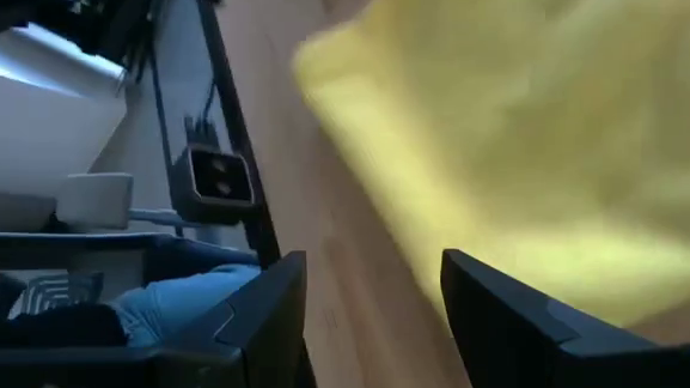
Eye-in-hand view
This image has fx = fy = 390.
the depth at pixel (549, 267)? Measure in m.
0.155 metres.

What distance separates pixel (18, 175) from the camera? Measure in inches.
98.4 inches.

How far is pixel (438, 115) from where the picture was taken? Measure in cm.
19.6 centimetres.

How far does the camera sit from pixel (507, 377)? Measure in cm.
7.2 centimetres.

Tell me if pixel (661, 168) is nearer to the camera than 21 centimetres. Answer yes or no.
Yes.

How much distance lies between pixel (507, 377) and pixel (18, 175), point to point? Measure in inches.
128.3 inches.

